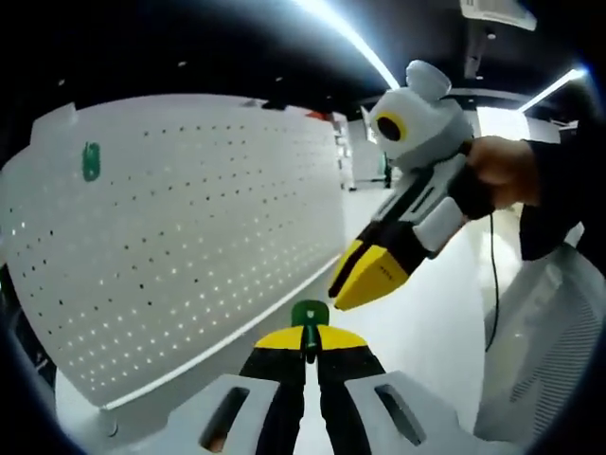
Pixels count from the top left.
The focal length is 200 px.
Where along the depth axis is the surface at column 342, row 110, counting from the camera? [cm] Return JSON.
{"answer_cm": 435.2}
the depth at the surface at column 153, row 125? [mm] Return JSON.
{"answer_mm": 170}
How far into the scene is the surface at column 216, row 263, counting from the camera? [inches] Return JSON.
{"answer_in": 10.6}
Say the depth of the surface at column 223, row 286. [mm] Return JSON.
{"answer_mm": 280}
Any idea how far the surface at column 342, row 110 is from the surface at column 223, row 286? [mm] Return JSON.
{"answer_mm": 5229}
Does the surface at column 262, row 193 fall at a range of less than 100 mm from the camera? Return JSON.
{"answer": false}
